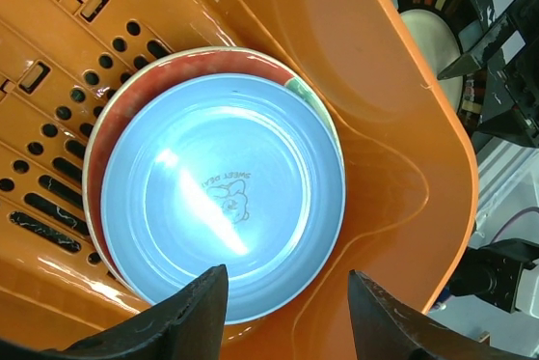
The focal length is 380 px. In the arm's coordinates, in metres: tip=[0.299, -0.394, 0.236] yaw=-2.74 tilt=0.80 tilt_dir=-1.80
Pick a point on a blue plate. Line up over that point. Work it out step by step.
Blue plate: pixel (226, 173)
Spot straight below the gripper: (174, 203)
Gap right in the picture ≈ 0.044 m
Gap up in the picture ≈ 0.022 m
Picture right, in the arm's axes = (cos(yaw), sin(yaw)) = (cos(-2.74), sin(-2.74)) = (-0.920, -0.391)
Picture up, in the arm's axes = (-sin(yaw), cos(yaw)) = (0.391, -0.920)
Move = gap right * picture right + gap up * picture up = 0.044 * (-0.920, -0.391) + 0.022 * (0.391, -0.920) = (-0.032, -0.037) m
Target = tip + move = (0.299, -0.394) + (-0.032, -0.037) = (0.267, -0.431) m
Distance to move = sqrt((-0.032)^2 + (-0.037)^2) = 0.049 m
Lined up before moving (within 0.02 m)? 0.049 >= 0.02, so no
